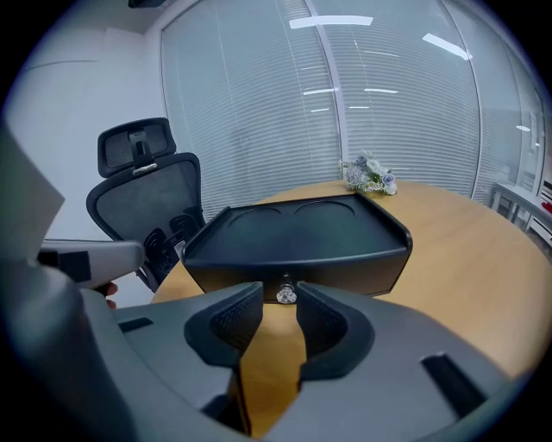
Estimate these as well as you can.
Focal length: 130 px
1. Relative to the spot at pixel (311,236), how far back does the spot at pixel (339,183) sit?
38.9 cm, approximately.
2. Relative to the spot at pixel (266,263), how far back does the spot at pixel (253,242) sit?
3.1 cm, approximately.
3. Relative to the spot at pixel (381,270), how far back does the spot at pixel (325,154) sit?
49.6 cm, approximately.
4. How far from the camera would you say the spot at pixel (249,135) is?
Close to 62.1 cm.
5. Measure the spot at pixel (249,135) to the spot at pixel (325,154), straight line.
roughly 41.0 cm
